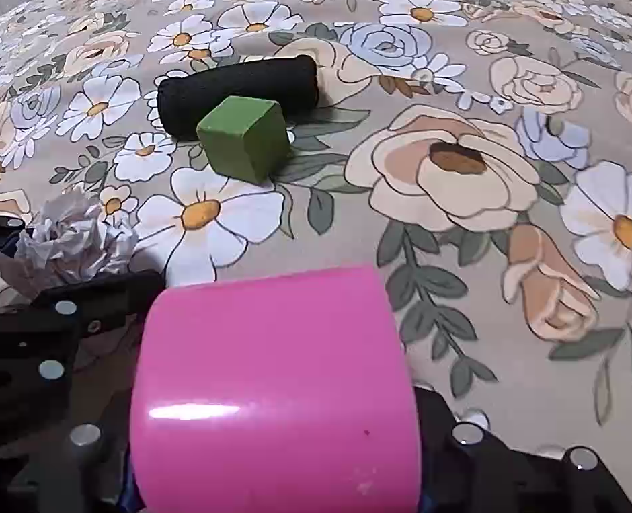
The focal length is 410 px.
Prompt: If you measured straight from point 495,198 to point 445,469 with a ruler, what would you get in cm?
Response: About 12.8 cm

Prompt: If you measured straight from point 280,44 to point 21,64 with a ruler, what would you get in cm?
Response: About 34.7 cm

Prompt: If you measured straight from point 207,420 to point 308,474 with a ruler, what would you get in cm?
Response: About 2.2 cm

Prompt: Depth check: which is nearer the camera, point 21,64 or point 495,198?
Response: Point 495,198

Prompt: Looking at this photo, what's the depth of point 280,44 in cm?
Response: About 26.2 cm

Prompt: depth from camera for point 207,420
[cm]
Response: About 7.1 cm

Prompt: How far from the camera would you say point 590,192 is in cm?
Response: About 16.5 cm

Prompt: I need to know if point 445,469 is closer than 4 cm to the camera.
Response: No

